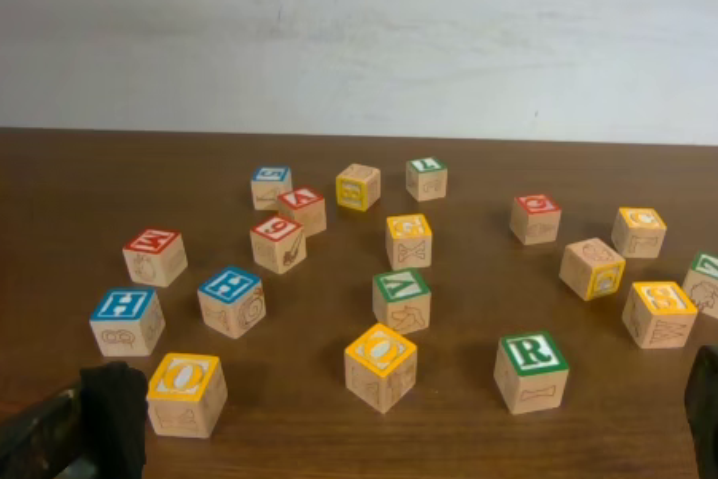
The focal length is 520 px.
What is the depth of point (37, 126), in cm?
65.4
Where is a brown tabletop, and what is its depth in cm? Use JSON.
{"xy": [34, 190], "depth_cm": 51.1}
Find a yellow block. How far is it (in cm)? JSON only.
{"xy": [188, 393], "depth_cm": 26.4}
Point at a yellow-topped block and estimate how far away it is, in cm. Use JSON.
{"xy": [379, 366], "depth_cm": 28.1}
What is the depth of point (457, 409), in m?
0.294
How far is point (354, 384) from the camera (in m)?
0.301
